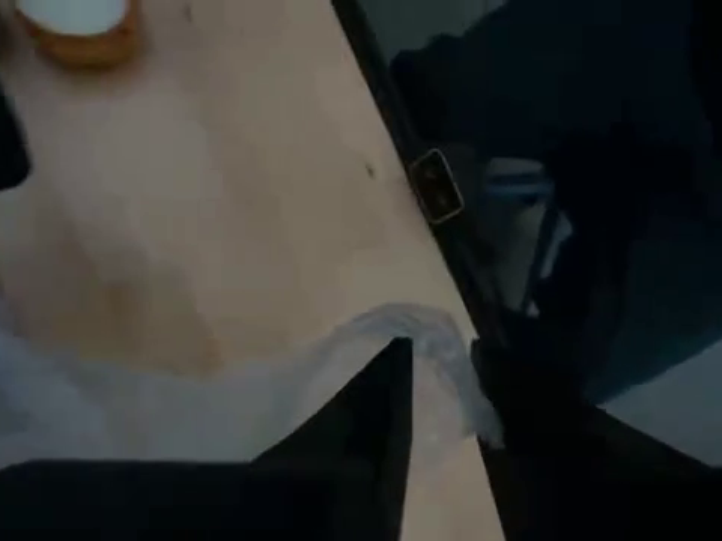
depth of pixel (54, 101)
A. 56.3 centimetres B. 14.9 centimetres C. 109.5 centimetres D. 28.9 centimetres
D
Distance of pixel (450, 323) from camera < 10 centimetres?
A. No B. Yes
A
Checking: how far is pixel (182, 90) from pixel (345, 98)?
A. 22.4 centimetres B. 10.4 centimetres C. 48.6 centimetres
B
